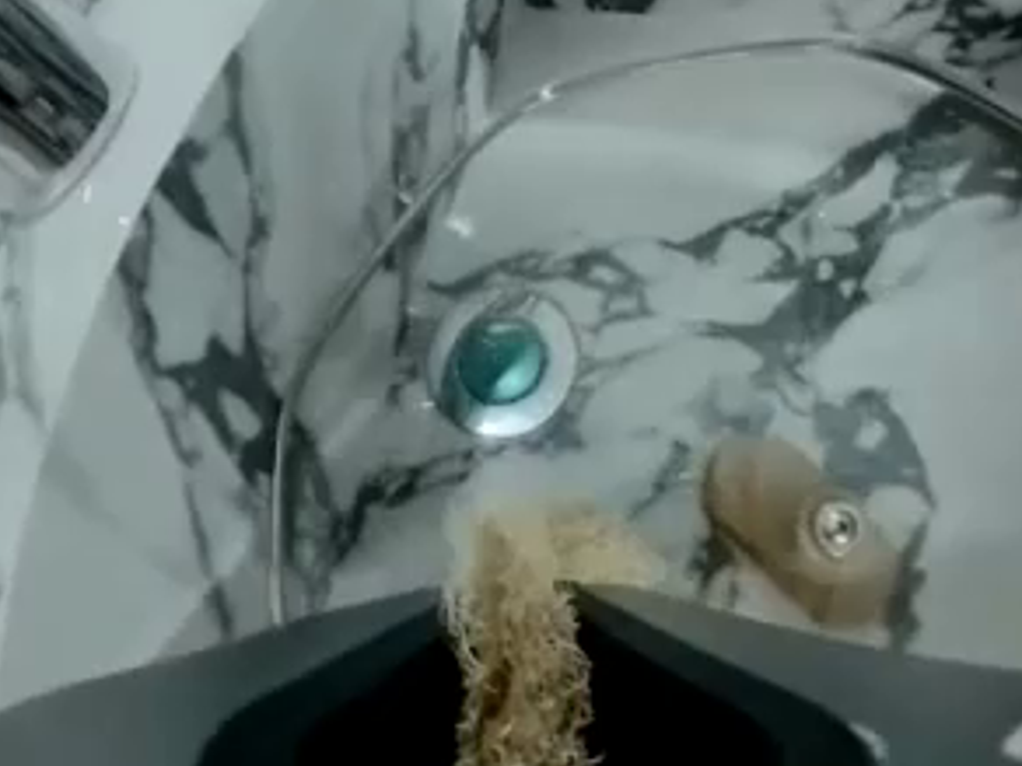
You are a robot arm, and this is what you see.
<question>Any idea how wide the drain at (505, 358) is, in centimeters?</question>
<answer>About 5.8 centimeters.</answer>
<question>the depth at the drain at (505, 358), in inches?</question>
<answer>About 8.0 inches.</answer>
